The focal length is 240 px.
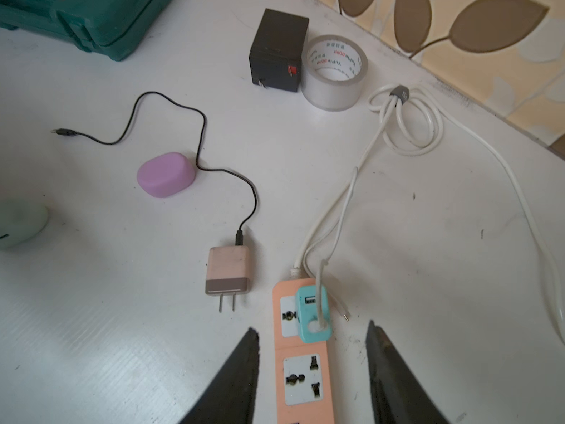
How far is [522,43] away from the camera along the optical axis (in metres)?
0.303

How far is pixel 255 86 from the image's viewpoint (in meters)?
0.388

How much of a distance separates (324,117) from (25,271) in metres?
0.396

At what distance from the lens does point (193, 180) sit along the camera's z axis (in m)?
0.324

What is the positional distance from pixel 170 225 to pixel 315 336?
0.678 feet

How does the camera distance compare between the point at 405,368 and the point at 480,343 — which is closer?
the point at 405,368

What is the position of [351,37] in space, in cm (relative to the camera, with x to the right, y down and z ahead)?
(13.2, -31.0, 43.8)

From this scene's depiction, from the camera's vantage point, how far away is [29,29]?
1.370ft

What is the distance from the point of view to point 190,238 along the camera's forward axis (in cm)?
30.1

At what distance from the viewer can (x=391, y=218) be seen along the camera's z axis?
0.304 m

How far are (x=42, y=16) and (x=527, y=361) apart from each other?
0.756m

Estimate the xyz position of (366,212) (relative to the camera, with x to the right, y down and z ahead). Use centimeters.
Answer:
(11.3, 0.0, 30.8)

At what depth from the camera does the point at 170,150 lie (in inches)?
13.62

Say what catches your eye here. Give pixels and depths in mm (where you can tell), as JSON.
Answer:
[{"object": "pale green earbud case", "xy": [4, 225]}, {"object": "teal adapter", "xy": [313, 312], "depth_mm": 233}]

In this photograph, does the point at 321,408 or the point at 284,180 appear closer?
the point at 321,408

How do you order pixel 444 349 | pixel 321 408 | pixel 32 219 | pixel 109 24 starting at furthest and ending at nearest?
pixel 109 24
pixel 32 219
pixel 444 349
pixel 321 408

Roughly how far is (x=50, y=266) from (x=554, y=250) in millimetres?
615

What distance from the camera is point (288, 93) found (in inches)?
15.01
